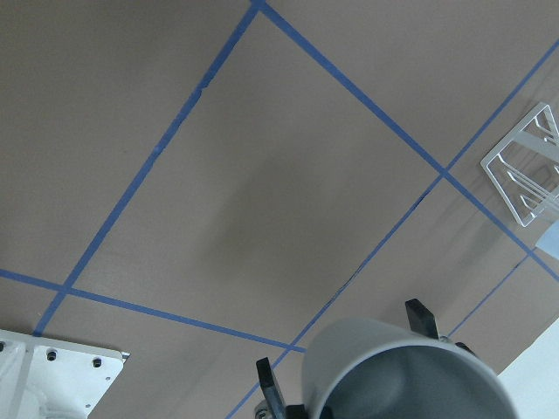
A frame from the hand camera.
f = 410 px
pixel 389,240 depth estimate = 66.9 cm.
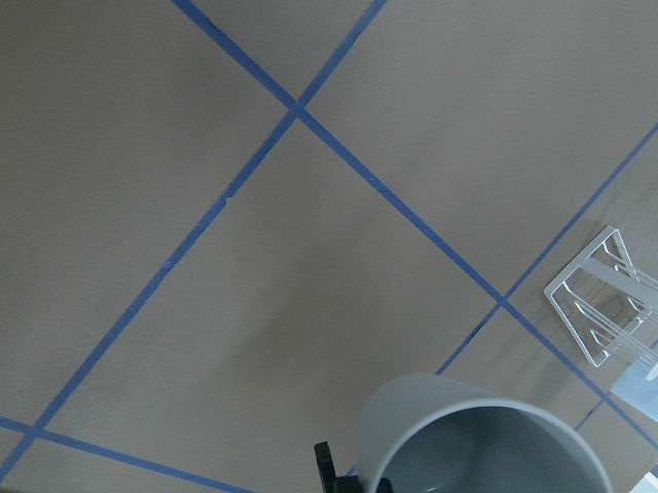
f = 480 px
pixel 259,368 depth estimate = 52.9 cm.
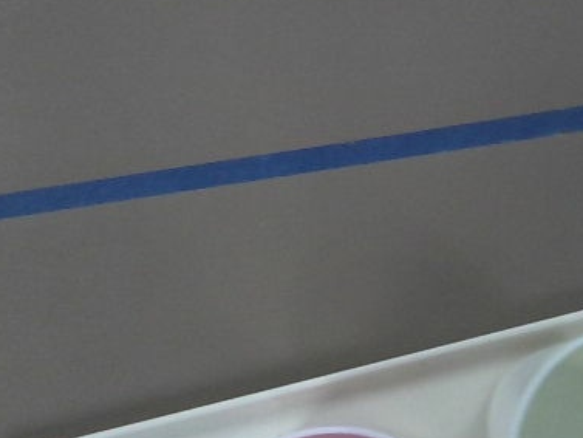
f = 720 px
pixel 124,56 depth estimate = 30.0 cm.
